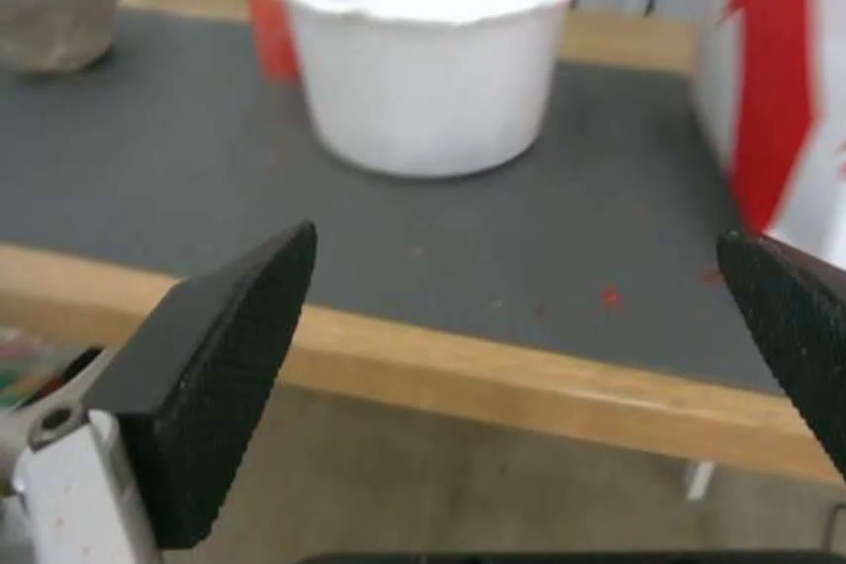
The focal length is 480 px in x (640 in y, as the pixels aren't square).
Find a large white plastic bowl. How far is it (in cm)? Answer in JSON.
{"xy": [426, 41], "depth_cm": 29.0}
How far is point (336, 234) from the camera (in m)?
0.292
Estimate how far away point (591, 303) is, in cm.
26.0
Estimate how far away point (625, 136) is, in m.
0.424
